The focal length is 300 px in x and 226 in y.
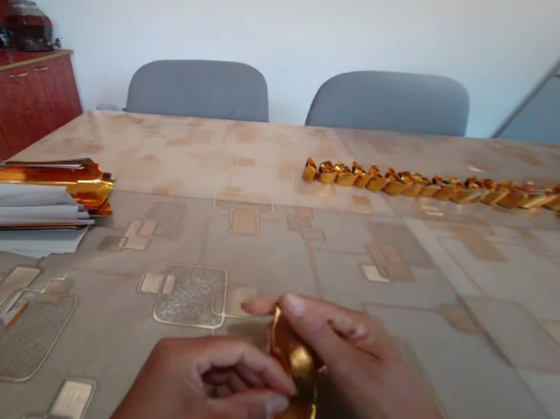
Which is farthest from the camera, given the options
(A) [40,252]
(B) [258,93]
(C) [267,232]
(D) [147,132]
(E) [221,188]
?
(B) [258,93]

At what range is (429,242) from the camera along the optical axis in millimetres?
469

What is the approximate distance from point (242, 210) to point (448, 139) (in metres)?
0.64

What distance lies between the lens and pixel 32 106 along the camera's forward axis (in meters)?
1.08

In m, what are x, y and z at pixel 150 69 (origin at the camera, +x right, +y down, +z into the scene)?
(-0.337, -0.494, 0.666)

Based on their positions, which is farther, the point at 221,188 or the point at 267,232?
the point at 221,188

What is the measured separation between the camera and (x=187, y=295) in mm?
319

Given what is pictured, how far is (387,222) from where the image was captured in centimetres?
48.9

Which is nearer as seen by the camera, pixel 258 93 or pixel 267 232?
pixel 267 232

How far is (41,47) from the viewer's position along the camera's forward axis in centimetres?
107.3

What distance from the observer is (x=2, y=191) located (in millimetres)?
285

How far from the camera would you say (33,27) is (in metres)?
0.98

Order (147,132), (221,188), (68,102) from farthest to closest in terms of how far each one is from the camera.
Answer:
1. (68,102)
2. (147,132)
3. (221,188)

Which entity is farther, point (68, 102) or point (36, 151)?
point (68, 102)

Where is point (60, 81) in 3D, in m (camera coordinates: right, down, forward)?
(-1.132, -0.871, 1.209)

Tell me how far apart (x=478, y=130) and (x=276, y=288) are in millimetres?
1916

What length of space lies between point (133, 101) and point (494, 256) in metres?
0.82

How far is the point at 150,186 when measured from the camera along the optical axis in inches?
17.47

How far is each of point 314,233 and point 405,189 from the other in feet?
0.70

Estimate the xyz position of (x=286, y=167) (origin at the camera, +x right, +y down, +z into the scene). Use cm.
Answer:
(1.3, -10.5, 56.9)

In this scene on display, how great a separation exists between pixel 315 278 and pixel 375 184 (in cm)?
25.6

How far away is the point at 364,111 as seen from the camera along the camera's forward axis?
0.80 metres

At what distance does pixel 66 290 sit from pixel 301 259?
0.840 ft
